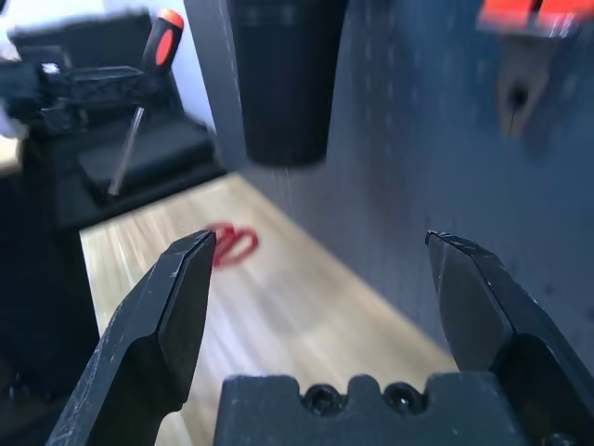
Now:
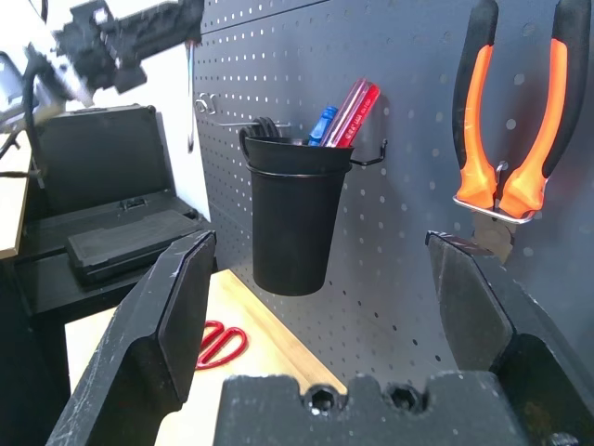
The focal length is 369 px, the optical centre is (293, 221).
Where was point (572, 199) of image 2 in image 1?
out of view
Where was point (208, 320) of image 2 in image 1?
[217, 222]
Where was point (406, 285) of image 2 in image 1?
[419, 158]
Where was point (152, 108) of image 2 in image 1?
[148, 12]
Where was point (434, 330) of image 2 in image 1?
[449, 203]
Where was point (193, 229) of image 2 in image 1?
[201, 142]
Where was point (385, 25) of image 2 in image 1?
out of view
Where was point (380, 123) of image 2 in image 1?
out of view
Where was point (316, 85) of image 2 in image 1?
out of view
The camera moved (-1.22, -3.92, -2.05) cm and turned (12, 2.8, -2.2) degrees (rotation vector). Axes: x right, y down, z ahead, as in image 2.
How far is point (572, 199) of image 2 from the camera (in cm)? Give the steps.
Same point in image 1: out of view, so can't triangulate
Estimated depth ≈ 19.1 cm
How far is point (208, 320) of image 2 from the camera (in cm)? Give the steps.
Same point in image 1: (217, 222)
Lens distortion: small
Corrected for the turn = (217, 222) rotated by (-12, -2.8, 2.2) degrees = (195, 298)
Shift in y = 298 − 320 = -22 px
Pixels from centre = 298 − 221 = 77 px
Depth = (focal length × move down − pixels from centre × move ahead) ÷ shift = (369 × (-3.92) − 77 × (-2.05)) ÷ (-22) = (-1446.48 − (-157.85)) ÷ (-22) = -1288.63 ÷ (-22) = 58.6 cm
